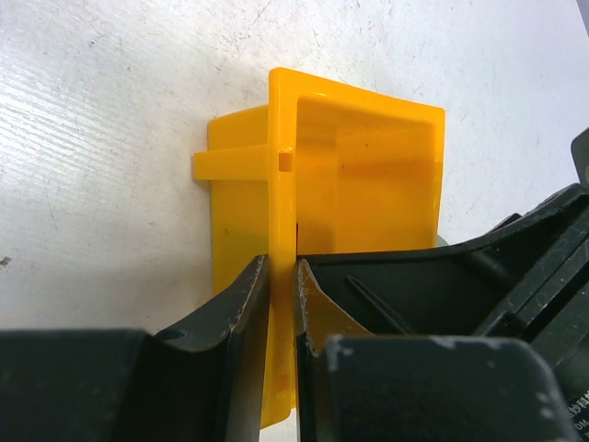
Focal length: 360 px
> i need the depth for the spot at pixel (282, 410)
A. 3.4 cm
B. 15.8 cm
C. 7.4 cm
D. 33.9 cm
B.
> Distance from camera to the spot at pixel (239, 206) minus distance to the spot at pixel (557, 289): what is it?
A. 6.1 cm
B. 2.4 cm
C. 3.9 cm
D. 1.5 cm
A.
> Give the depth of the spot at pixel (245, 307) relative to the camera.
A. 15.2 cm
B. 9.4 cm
B.
